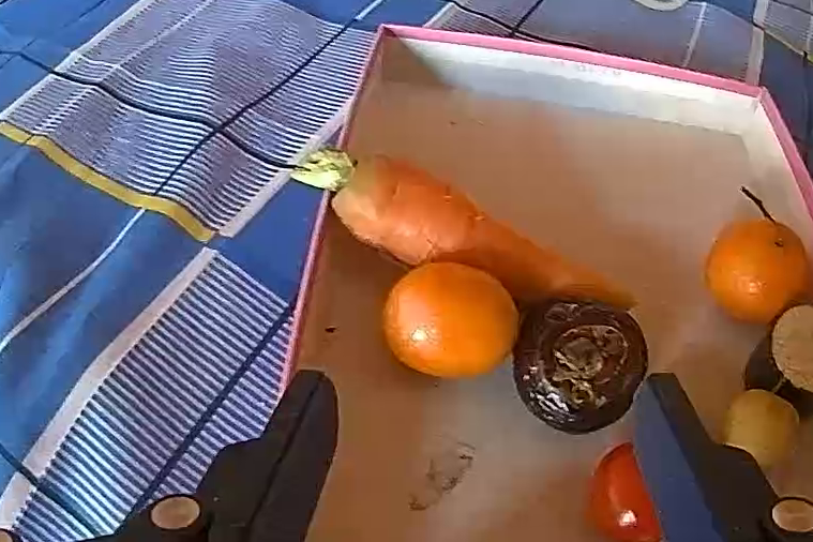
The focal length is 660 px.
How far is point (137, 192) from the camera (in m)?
0.243
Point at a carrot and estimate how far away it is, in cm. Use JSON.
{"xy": [435, 220], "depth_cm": 20.3}
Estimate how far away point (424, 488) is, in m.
0.178
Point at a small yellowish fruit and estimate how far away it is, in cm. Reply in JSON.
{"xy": [764, 426], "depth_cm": 18.2}
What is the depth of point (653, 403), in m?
0.106
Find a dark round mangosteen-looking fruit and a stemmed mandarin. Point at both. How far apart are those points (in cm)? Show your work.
Dark round mangosteen-looking fruit: pixel (576, 365), depth ≈ 18.8 cm
Stemmed mandarin: pixel (756, 269), depth ≈ 21.9 cm
Difference across the image ≈ 7.4 cm
Depth difference = 21.9 - 18.8 = 3.1 cm
Distance = sqrt(difference across the image^2 + depth difference^2) = sqrt(7.4^2 + 3.1^2) = 8.0 cm
